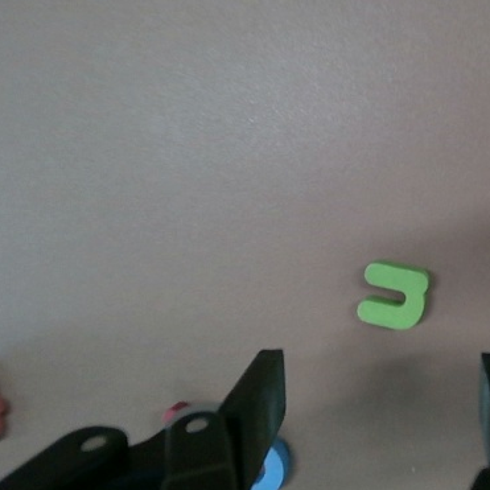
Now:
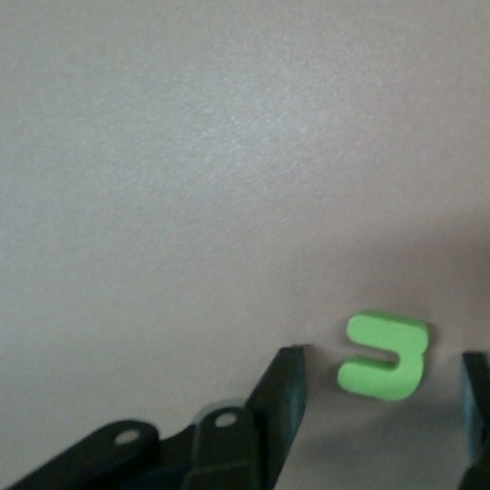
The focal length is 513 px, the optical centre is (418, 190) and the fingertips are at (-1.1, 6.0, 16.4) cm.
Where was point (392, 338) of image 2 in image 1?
[400, 282]
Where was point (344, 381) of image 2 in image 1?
[362, 314]
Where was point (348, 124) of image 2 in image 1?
[364, 113]
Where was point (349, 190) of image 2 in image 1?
[366, 166]
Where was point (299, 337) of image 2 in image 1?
[324, 282]
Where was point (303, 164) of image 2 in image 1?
[329, 144]
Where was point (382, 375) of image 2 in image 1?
[392, 310]
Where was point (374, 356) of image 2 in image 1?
[386, 296]
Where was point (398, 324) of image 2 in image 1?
[404, 270]
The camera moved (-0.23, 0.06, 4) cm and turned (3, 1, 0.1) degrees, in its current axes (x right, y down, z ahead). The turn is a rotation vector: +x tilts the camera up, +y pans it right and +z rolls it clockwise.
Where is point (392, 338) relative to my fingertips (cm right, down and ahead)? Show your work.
In image 1: (400, 282)
Lens distortion: small
Corrected for the turn = (400, 282) rotated by (-3, -1, -0.1) degrees = (391, 310)
Shift in y = 310 - 338 = -28 px
Pixels from centre = 310 - 190 = 120 px
Depth = (focal length × move down - pixels from centre × move ahead) / shift = (513 × 0.06 - 120 × 4) / (-28) = (30.78 - 480) / (-28) = -449.22 / (-28) = 16.0 cm
Right of the camera = (x - centre x) × depth / focal length = (392 - 418) × 16.0 / 513 = -0.8 cm
Down from the camera = (y - centre y) × depth / focal length = (338 - 190) × 16.0 / 513 = 4.6 cm
Offset = (right, down, depth) - fingertips = (-0.8, 4.6, 16.0) - (-1.1, 6.0, 16.4) = (0.3, -1.4, -0.4) cm
Between the fingers? maybe
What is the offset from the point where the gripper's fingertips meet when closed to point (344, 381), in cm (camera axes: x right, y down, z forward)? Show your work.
In image 1: (362, 314)
Lens distortion: small
Corrected for the turn = (362, 314) rotated by (-3, -1, -0.1) degrees = (352, 343)
Shift in y = 343 - 381 = -38 px
Pixels from centre = 343 - 190 = 153 px
Depth = (focal length × move down - pixels from centre × move ahead) / shift = (513 × 0.06 - 153 × 4) / (-38) = (30.78 - 612) / (-38) = -581.22 / (-38) = 15.3 cm
Right of the camera = (x - centre x) × depth / focal length = (344 - 418) × 15.3 / 513 = -2.2 cm
Down from the camera = (y - centre y) × depth / focal length = (381 - 190) × 15.3 / 513 = 5.7 cm
Offset = (right, down, depth) - fingertips = (-2.2, 5.7, 15.3) - (-1.1, 6.0, 16.4) = (-1.1, -0.3, -1.1) cm
Between the fingers? yes
